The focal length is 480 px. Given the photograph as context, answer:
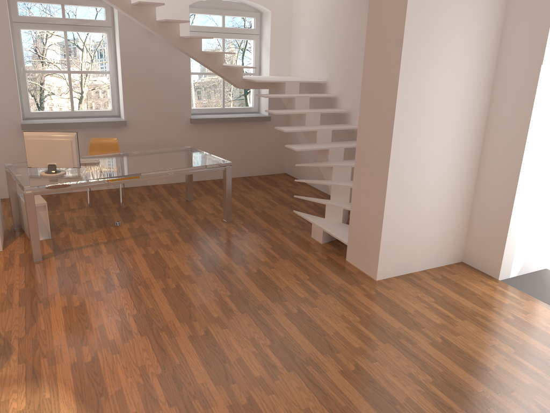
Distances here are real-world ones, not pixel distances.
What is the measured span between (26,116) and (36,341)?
4.22 meters

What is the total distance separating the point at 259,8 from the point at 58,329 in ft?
18.9

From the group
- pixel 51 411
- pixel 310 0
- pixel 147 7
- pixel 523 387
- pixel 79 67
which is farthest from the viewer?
pixel 79 67

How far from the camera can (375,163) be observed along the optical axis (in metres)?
4.31

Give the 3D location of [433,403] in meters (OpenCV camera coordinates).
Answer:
(0.98, 1.21, 2.94)

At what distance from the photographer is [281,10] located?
24.3 feet

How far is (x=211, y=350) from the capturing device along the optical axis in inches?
133

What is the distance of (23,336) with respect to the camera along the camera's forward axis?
344cm

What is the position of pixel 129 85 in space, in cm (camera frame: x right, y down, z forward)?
(-206, -170, 673)

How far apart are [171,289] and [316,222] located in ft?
6.30

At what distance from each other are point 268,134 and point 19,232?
4089 millimetres

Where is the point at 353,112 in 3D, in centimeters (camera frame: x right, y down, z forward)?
(105, -126, 637)

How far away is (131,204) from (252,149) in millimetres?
2348

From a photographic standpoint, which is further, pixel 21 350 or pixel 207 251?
pixel 207 251

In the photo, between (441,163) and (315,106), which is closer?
(441,163)

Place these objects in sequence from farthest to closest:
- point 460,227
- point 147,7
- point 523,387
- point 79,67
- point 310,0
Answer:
point 79,67 > point 310,0 > point 147,7 > point 460,227 > point 523,387

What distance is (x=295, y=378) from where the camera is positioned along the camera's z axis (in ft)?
10.2

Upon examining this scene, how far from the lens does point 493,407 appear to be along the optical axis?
292cm

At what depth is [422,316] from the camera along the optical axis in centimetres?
391

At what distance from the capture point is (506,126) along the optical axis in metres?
4.34

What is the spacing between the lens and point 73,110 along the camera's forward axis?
682 cm

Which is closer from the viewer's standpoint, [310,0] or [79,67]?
[310,0]

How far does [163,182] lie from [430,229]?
14.1 feet
